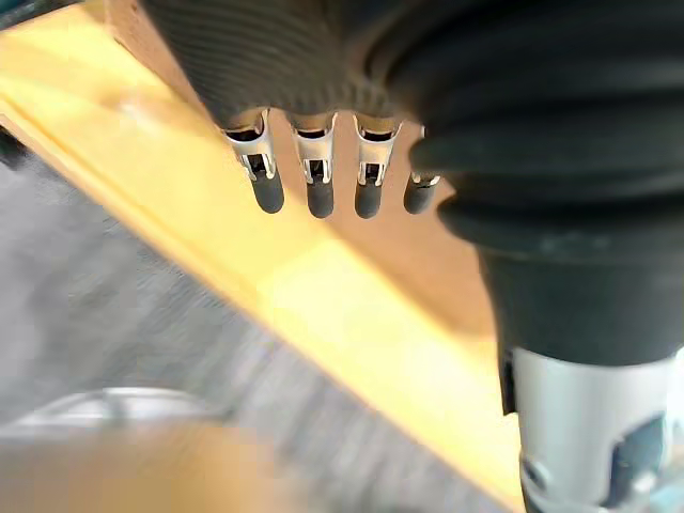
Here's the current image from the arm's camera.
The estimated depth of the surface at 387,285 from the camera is 47.1 centimetres.
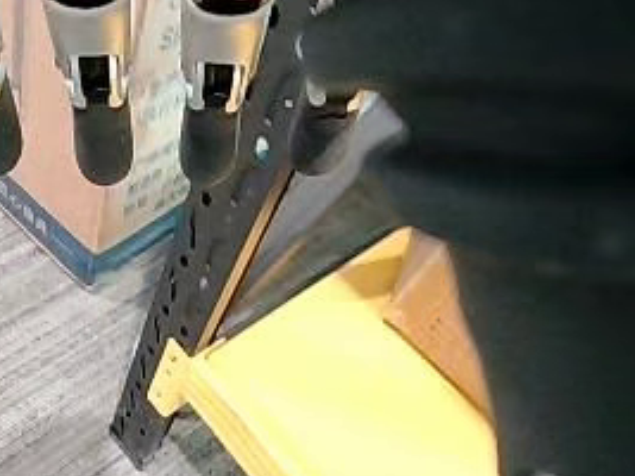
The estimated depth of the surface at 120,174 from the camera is 18.4 centimetres.
